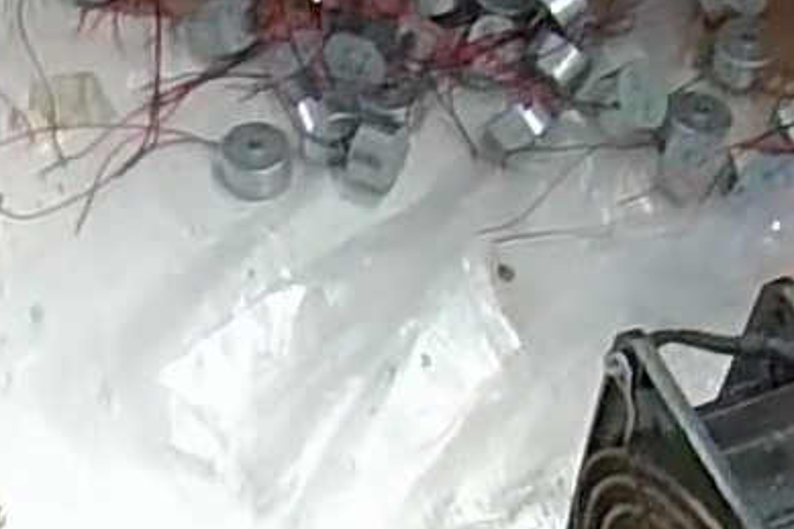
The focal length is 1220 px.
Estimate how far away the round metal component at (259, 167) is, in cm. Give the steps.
Edge pixels: (213, 162), (294, 162)
Real size ≈ 2.8 cm
Size in the image = 294 − 213 = 81 px
Distance = focal length × real size ÷ size in the image = 1220 × 2.8 ÷ 81 = 42.2 cm
